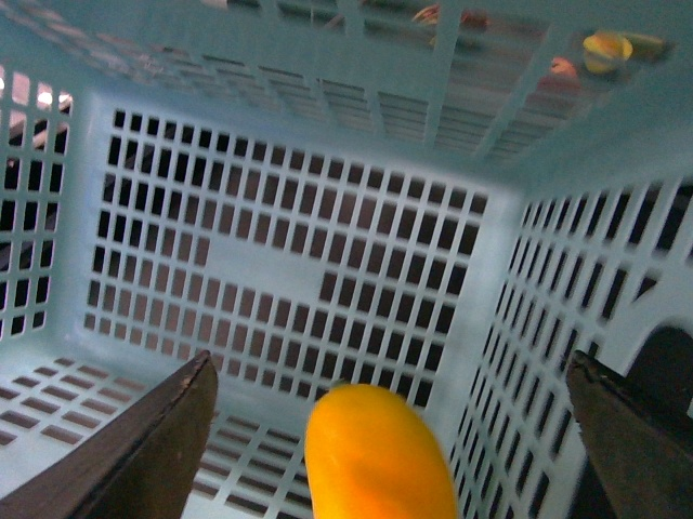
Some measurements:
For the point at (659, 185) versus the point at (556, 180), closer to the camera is the point at (659, 185).
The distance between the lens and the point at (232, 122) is thirty centimetres.
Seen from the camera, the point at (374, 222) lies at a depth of thirty centimetres.
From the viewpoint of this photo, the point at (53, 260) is thirty-two centimetres away.
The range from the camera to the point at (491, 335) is twenty-eight centimetres.
